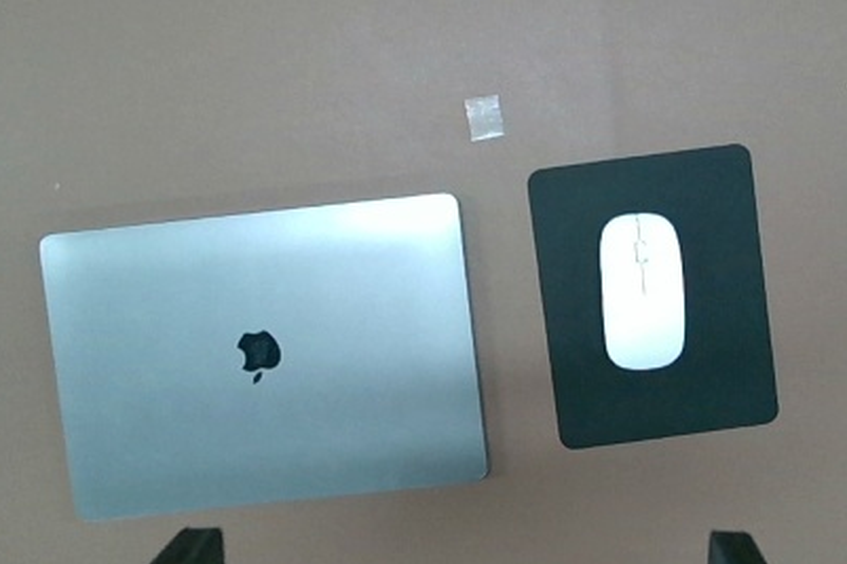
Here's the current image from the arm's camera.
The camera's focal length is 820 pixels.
[request] Set the gripper width for the mat: how wide is it? Round it.
[reply] 16 centimeters
[request] Depth estimate for the mat, please. Round it.
[reply] 60 centimeters
